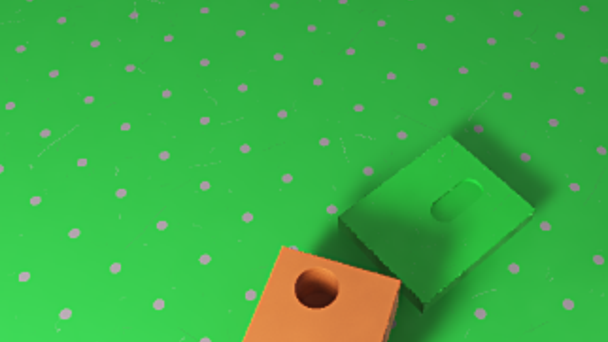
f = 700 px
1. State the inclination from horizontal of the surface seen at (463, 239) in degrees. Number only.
0
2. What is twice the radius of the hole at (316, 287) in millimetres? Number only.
26
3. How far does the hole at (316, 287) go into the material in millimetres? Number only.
37
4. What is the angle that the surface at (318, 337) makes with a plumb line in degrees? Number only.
90
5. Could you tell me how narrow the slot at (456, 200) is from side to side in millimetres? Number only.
18
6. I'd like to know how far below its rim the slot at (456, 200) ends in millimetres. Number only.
3
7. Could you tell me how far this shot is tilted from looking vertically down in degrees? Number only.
34
